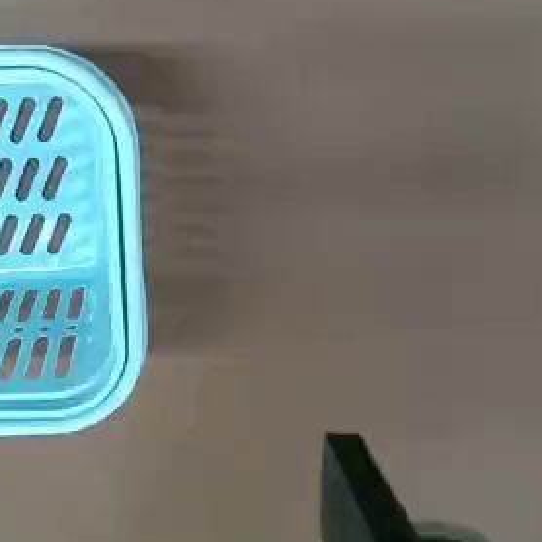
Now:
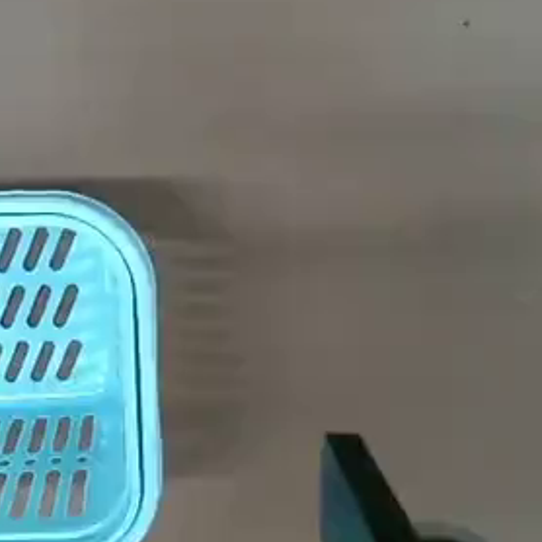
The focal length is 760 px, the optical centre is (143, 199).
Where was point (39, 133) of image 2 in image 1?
out of view
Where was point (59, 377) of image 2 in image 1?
[49, 250]
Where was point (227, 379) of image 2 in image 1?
[216, 253]
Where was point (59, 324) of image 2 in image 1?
[48, 198]
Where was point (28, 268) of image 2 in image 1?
[15, 140]
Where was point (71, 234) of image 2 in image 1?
[58, 104]
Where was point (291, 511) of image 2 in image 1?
[278, 382]
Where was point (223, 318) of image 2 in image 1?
[213, 192]
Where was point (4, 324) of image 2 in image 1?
out of view
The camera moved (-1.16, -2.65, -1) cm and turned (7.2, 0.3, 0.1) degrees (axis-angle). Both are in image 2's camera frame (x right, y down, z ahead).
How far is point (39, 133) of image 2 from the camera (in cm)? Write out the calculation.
In image 1: out of view, so can't triangulate
Estimated depth: about 59.7 cm
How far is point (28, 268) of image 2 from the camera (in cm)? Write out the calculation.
In image 1: (15, 140)
Lens distortion: small
Corrected for the turn = (15, 140) rotated by (-7.2, -0.3, -0.1) degrees = (11, 236)
Parallax in y = 236 - 268 = -32 px
Pixels from centre = 236 - 199 = 37 px
Depth = (focal length * move down - pixels from centre * move ahead) / parallax = (760 * (-2.65) - 37 * (-1)) / (-32) = (-2014 - (-37)) / (-32) = -1977 / (-32) = 61.8 cm
